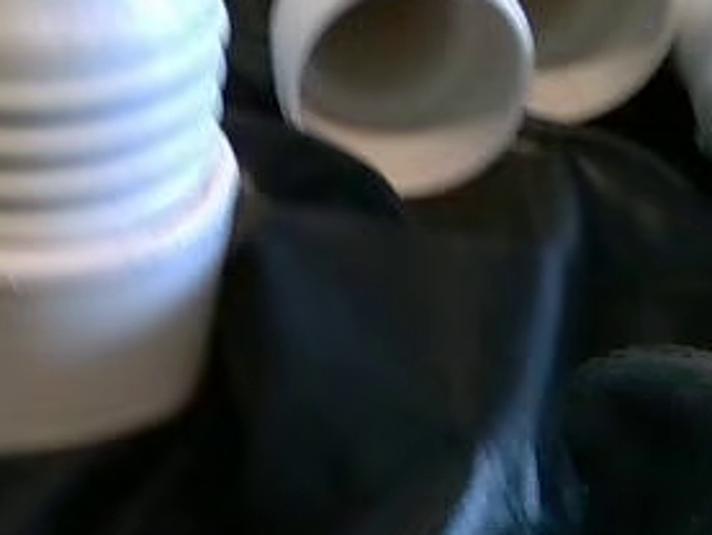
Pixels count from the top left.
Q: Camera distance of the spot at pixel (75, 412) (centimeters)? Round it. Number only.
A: 14
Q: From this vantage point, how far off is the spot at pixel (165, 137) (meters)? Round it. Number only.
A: 0.13
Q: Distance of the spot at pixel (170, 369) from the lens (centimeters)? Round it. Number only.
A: 15
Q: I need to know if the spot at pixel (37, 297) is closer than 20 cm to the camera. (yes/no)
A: Yes.
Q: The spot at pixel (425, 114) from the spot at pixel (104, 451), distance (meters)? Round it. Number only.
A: 0.11
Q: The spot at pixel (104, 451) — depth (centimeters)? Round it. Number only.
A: 14
